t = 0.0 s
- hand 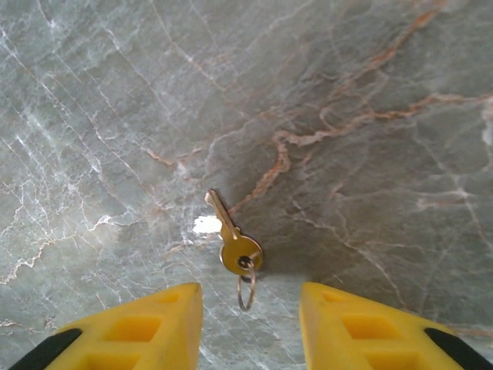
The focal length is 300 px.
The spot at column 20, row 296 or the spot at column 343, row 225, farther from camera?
the spot at column 20, row 296

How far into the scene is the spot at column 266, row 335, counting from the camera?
around 110 mm

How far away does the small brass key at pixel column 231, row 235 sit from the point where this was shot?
around 97 mm

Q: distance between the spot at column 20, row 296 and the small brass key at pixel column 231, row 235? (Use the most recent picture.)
around 136 mm

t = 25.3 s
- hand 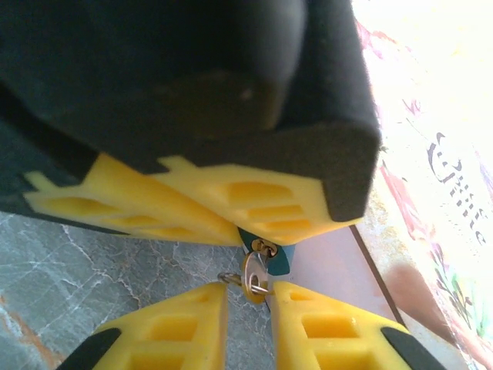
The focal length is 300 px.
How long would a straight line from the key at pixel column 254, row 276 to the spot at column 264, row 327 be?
around 81 mm

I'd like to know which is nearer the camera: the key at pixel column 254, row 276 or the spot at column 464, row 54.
the key at pixel column 254, row 276

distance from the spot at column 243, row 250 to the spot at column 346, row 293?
around 57 mm

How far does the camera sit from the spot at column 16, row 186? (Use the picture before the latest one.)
around 126 mm

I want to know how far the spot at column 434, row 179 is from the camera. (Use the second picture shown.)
around 141 mm

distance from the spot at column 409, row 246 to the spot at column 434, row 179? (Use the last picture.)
around 57 mm

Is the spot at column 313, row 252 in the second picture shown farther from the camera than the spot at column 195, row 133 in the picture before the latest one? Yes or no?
yes

